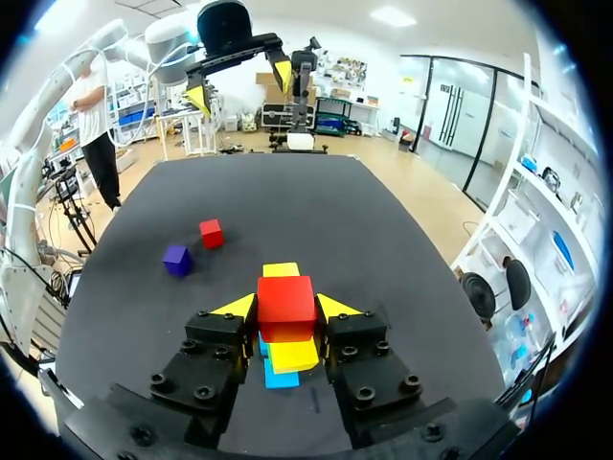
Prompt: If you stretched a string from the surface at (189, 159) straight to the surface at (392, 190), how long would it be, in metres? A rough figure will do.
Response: 2.15 metres

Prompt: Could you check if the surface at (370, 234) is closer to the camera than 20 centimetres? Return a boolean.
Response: false

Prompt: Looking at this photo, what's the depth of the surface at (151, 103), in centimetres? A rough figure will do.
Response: 283 centimetres

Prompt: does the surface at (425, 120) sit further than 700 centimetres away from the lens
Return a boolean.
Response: false

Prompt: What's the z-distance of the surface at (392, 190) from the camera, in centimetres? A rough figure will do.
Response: 211 centimetres

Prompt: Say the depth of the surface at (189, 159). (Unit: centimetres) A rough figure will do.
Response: 55 centimetres

